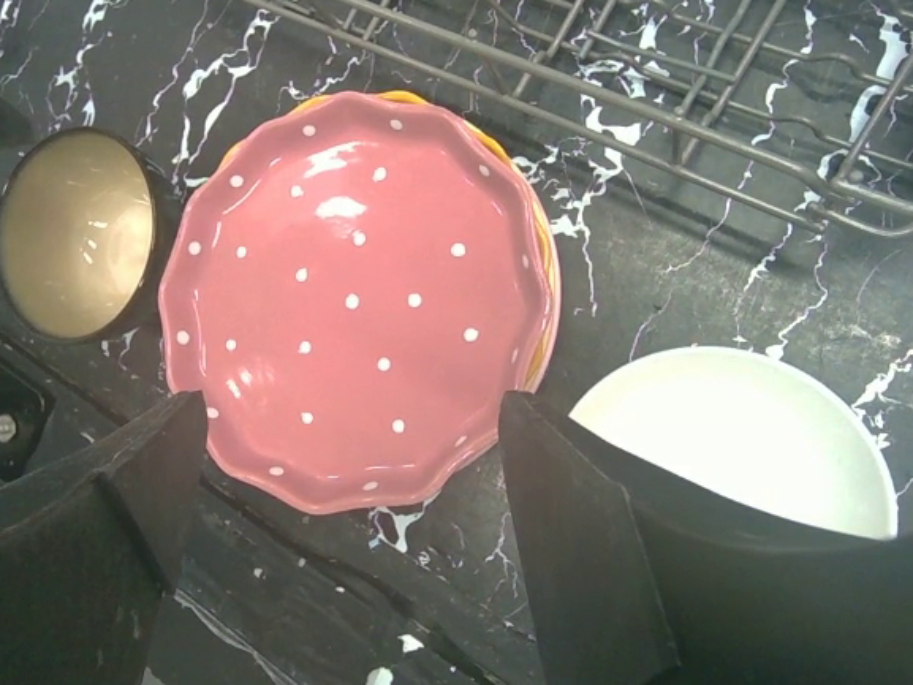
If the image were rotated 180 degrees, which side would the white bowl at (716,412) be on, left or right?
=> left
If I pad the canvas so the white bowl at (716,412) ends up centred, which side needs no padding, left or right?
=> left
